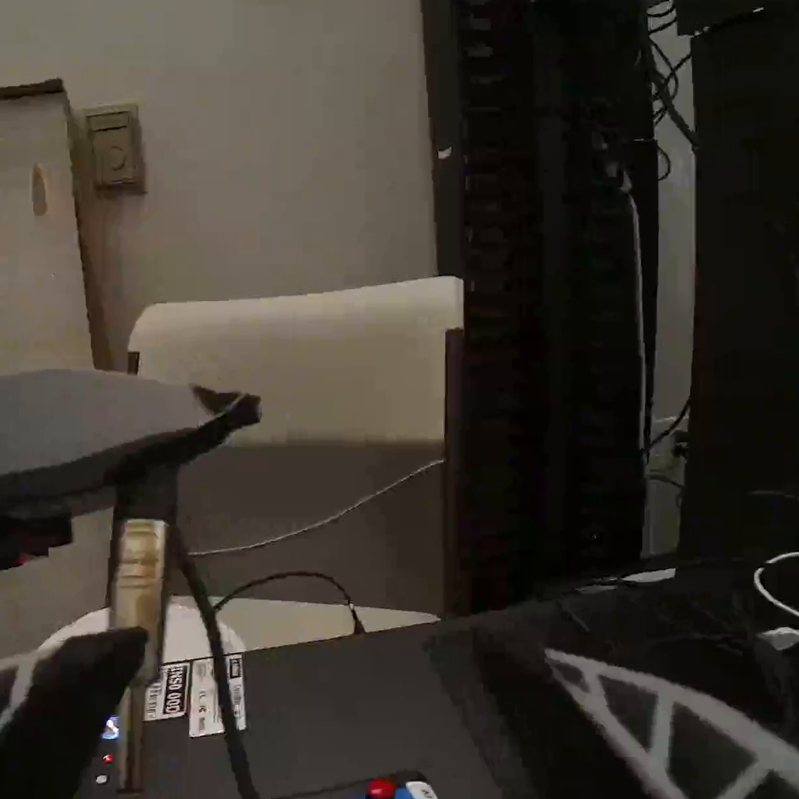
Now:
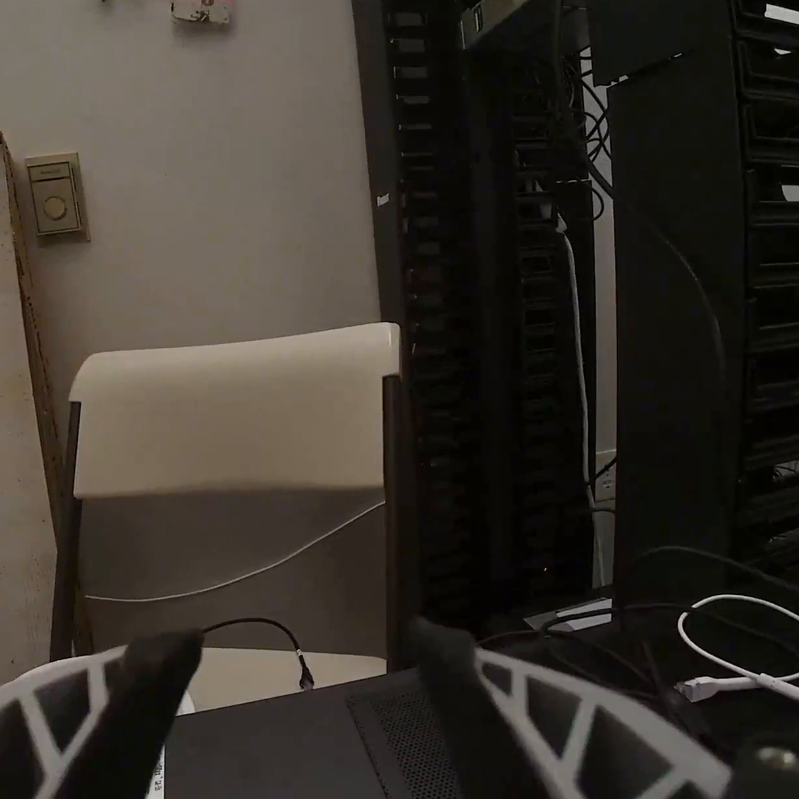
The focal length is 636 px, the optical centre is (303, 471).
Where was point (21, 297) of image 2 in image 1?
[80, 246]
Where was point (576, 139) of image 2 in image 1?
[643, 98]
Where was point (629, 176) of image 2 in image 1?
[713, 125]
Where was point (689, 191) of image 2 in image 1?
[776, 142]
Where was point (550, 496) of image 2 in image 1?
[604, 462]
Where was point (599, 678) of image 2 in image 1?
[679, 626]
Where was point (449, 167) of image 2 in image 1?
[515, 120]
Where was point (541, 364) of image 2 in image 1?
[601, 326]
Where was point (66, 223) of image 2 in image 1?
[125, 173]
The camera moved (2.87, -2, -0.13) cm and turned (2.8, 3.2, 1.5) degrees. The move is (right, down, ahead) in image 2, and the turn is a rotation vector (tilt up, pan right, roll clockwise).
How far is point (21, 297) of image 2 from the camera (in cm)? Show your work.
Same point in image 1: (80, 246)
Lens distortion: too large to triangulate
Estimated depth ≈ 90.9 cm
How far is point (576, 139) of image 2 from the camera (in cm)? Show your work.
Same point in image 1: (643, 98)
Lens distortion: too large to triangulate
Estimated depth ≈ 103.2 cm
